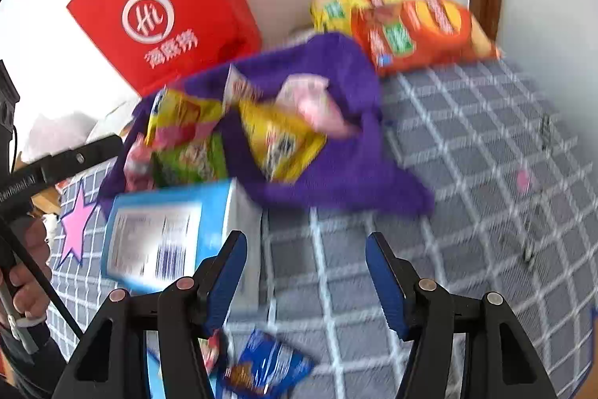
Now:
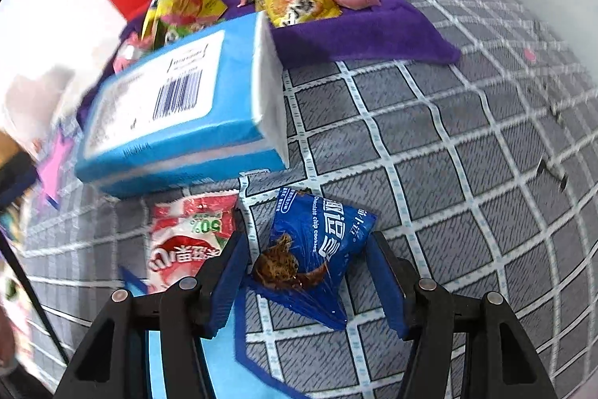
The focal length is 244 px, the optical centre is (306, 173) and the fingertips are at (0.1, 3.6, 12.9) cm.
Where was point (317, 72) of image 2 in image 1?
[292, 218]
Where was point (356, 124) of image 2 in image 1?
[312, 284]
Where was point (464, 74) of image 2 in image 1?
[432, 226]
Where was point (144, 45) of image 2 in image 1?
[147, 162]
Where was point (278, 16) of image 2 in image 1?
[260, 157]
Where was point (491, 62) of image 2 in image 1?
[468, 209]
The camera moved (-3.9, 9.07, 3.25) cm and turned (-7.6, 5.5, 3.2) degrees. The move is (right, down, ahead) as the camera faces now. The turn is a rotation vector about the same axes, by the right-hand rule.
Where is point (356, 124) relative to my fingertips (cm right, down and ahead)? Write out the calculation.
Same point in image 1: (312, 284)
Lens distortion: too large to triangulate
Depth by eye ≈ 14.7 cm
Right of the camera ≈ 3.1 cm
Down from the camera ≈ -3.1 cm
Offset = (right, down, depth) - fingertips = (3.1, -3.1, 14.7) - (0.1, 3.6, 12.9) = (3.0, -6.7, 1.8) cm
If I closed now, would that point be between the fingertips? no
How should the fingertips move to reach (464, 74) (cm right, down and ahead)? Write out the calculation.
Same point in image 1: (432, 226)
Lens distortion: too large to triangulate
Depth by eye ≈ 14.4 cm
Right of the camera ≈ 11.9 cm
Down from the camera ≈ -7.4 cm
Offset = (right, down, depth) - fingertips = (11.9, -7.4, 14.4) - (0.1, 3.6, 12.9) = (11.8, -11.0, 1.5) cm
If I closed now, would that point be between the fingertips? no
